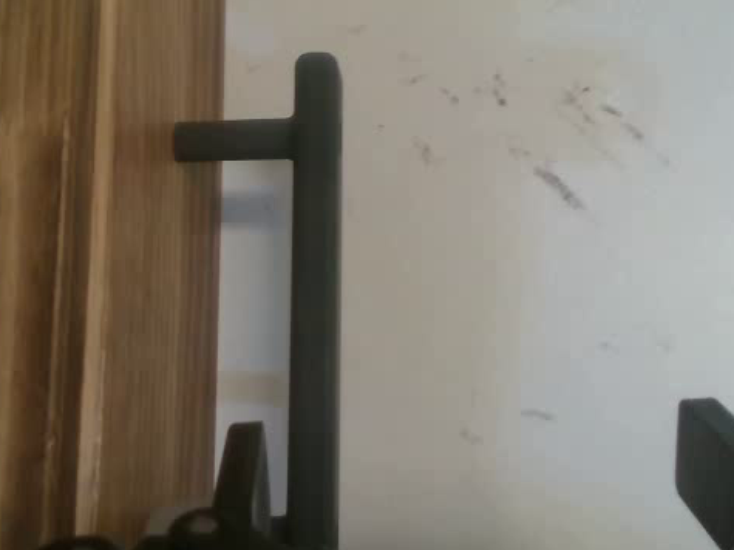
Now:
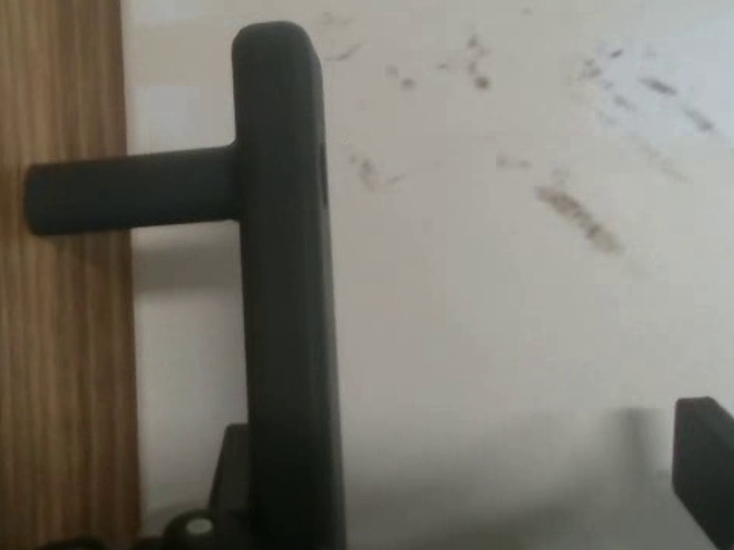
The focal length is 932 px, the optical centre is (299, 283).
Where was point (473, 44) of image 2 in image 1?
[497, 77]
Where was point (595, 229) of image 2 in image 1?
[569, 195]
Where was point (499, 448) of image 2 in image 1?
[500, 329]
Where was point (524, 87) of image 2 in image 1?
[528, 106]
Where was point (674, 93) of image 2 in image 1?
[619, 115]
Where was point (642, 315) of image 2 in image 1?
[594, 250]
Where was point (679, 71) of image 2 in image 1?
[624, 102]
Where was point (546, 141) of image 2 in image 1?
[540, 140]
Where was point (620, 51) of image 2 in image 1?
[588, 87]
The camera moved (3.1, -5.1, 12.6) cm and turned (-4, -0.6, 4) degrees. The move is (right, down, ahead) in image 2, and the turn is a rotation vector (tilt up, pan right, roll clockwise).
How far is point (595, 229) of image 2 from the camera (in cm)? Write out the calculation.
Match in image 1: (569, 195)
Lens distortion: small
Without the rotation = (569, 195) rotated by (4, 0.6, -4) degrees = (573, 109)
Shift in y = 109 - 229 = -120 px
Pixels from centre = 109 - 283 = -174 px
Depth = (focal length * move down - pixels from centre * move ahead) / shift = (932 * (-5.1) - (-174) * 12.6) / (-120) = (-4753.2 - (-2192.4)) / (-120) = -2560.8 / (-120) = 21.3 cm
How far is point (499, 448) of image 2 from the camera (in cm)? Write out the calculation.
Match in image 1: (500, 329)
Lens distortion: small
Without the rotation = (500, 329) rotated by (4, 0.6, -4) degrees = (511, 249)
Shift in y = 249 - 448 = -199 px
Pixels from centre = 249 - 283 = -34 px
Depth = (focal length * move down - pixels from centre * move ahead) / shift = (932 * (-5.1) - (-34) * 12.6) / (-199) = (-4753.2 - (-428.4)) / (-199) = -4324.8 / (-199) = 21.7 cm
